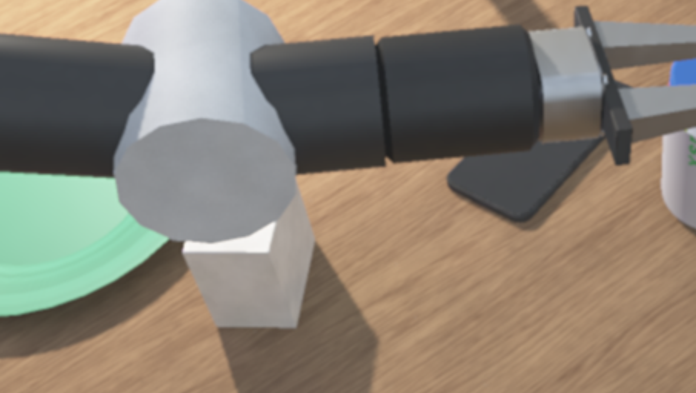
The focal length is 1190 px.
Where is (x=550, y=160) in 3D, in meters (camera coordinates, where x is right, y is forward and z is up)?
(0.137, 0.796, 0.024)

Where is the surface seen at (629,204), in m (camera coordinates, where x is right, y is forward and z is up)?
(0.184, 0.769, -0.005)

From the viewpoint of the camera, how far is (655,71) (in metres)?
0.847

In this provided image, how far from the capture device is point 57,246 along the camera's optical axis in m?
0.832

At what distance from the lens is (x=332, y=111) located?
452mm

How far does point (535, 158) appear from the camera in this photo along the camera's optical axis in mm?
800

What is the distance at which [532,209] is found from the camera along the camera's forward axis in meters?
0.771

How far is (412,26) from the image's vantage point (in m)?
0.927

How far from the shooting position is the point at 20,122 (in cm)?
44.0

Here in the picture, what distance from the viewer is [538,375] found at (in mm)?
695

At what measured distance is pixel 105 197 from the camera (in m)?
0.856
